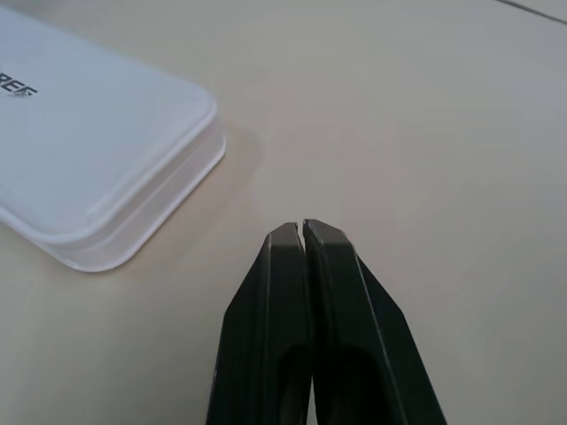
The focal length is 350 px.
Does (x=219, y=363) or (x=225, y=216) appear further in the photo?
(x=225, y=216)

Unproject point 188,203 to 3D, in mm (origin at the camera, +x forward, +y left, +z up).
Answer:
(132, 34, 4)

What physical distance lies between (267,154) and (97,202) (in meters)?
0.069

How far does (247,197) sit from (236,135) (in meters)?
0.034

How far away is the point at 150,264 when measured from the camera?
118 millimetres

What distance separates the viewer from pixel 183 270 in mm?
117

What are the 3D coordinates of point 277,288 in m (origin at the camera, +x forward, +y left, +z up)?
(0.064, 0.000, -0.014)

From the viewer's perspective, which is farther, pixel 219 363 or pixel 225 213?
pixel 225 213

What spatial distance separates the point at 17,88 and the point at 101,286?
0.084 metres

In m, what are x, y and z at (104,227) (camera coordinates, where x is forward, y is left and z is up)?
(0.099, 0.050, -0.004)

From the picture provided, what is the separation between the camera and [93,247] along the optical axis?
101 millimetres

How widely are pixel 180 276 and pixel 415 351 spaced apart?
0.080 metres

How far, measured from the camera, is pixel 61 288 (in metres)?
0.114

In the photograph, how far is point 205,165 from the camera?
0.431ft

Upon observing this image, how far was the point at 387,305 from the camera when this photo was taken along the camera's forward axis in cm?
6.3

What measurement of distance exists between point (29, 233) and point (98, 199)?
2.1 cm

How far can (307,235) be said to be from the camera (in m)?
0.084

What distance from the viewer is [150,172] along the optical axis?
10.7cm

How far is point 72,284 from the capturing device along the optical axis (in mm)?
115
